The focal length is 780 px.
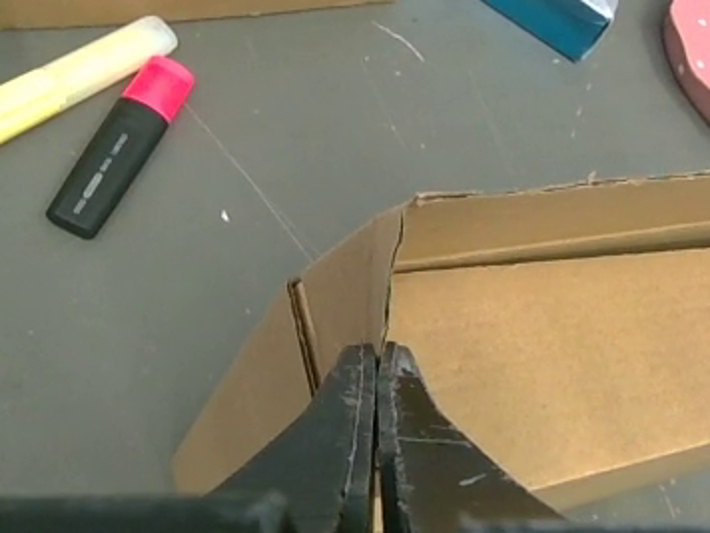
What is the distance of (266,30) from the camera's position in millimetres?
457

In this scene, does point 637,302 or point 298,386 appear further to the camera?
point 637,302

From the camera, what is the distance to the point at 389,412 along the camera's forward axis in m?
0.108

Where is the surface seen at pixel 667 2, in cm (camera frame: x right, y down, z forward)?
(25.2, -21.3, 62.0)

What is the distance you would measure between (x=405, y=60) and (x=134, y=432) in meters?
0.281

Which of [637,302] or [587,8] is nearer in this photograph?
[637,302]

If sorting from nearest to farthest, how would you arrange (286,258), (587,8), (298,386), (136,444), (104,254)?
(298,386) < (136,444) < (104,254) < (286,258) < (587,8)

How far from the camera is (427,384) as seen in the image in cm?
18.3

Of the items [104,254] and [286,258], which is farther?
[286,258]

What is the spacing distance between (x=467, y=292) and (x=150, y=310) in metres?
0.201

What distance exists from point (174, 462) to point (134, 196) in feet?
0.435

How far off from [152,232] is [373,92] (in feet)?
0.544

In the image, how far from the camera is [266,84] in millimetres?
439

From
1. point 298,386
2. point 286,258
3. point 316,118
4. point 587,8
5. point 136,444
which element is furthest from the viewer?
point 587,8

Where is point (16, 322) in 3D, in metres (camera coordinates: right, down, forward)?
(-0.145, 0.024, 0.335)

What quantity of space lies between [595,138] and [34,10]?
34.8 cm

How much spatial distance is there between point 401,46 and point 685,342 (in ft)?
1.057

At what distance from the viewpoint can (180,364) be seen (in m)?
0.352

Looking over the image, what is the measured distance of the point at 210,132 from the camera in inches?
16.21

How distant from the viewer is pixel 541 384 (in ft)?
0.640

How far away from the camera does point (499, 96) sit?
1.650 ft

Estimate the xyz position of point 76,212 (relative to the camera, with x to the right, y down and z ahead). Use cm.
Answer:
(-12.5, -2.4, 35.3)

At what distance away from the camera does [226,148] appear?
0.411 m
